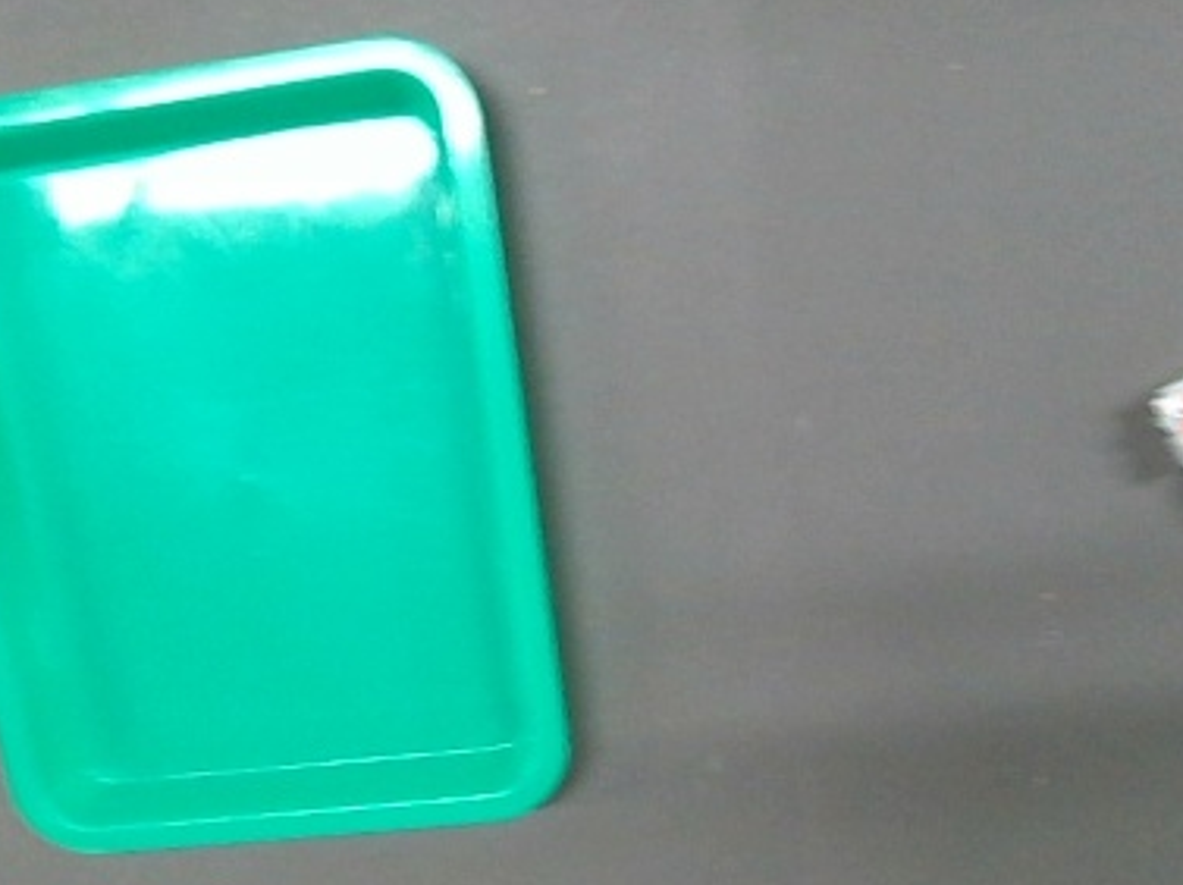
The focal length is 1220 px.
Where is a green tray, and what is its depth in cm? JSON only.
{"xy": [202, 315], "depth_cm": 53.2}
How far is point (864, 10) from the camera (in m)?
0.48
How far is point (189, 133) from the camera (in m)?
0.51
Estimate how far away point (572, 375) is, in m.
0.53
